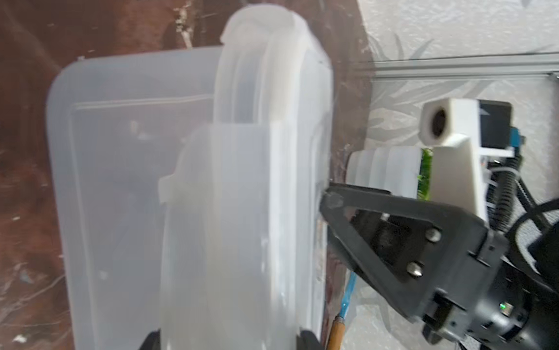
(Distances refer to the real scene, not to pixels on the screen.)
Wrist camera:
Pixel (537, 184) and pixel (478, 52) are 0.270 m apart.
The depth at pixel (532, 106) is 0.724 m.
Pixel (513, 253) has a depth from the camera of 0.256 m.
